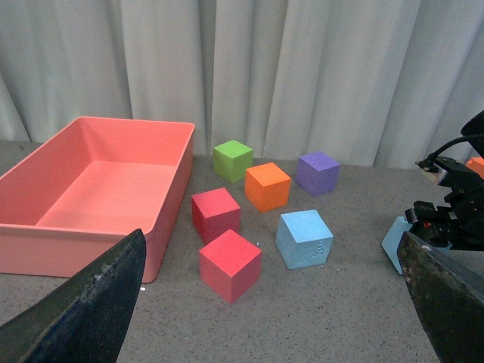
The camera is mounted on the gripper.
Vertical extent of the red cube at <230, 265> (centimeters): 5.9
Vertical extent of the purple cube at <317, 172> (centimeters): 6.4
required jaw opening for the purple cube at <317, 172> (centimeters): 7.9
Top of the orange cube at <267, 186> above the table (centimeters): 6.2
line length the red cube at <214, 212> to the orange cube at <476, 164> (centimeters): 57.4
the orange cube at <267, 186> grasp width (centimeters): 8.3
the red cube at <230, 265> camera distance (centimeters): 37.4
